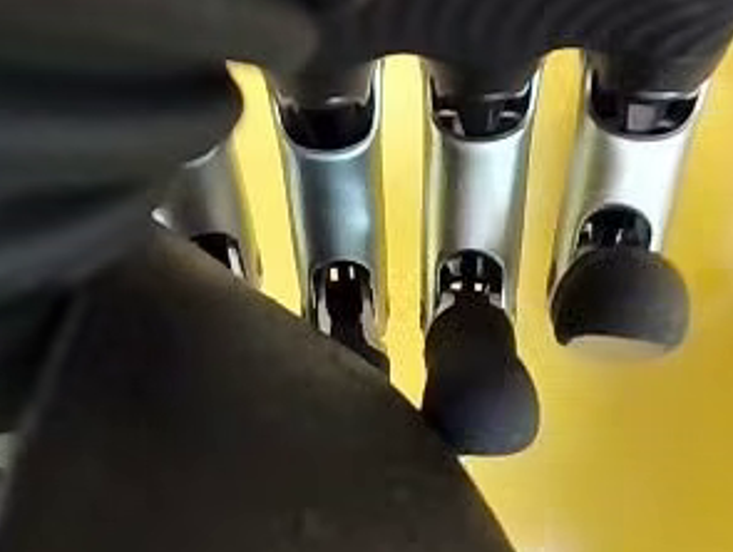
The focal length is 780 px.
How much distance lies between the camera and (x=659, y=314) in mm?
118

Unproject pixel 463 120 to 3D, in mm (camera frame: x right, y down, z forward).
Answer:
(15, -23, 126)

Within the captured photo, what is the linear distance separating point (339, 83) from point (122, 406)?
0.067 metres

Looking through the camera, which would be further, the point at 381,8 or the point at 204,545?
the point at 381,8

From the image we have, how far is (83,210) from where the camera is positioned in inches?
2.52

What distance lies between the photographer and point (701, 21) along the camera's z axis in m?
0.087

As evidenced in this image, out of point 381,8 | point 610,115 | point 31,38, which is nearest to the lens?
point 31,38

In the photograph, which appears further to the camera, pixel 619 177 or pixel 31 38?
pixel 619 177

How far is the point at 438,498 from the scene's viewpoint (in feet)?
0.246

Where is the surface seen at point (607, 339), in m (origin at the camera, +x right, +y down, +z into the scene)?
(0.037, 0.010, 0.118)

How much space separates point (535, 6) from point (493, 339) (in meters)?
0.052

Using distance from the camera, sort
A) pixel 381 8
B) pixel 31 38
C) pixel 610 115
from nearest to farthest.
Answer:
pixel 31 38 → pixel 381 8 → pixel 610 115

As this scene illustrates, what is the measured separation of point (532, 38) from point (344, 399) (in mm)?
43

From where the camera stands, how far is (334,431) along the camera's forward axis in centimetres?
7.4

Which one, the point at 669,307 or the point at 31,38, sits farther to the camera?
the point at 669,307

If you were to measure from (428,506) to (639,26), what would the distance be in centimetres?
5.5

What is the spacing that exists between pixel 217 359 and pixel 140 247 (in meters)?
0.012

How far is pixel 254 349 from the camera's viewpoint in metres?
0.076

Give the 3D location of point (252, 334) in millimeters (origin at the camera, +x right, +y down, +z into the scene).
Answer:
(-11, 6, 77)

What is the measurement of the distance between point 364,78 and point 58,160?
0.070 meters

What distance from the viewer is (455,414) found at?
0.354ft

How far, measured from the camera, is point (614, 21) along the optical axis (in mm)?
86

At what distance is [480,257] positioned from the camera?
5.44 inches
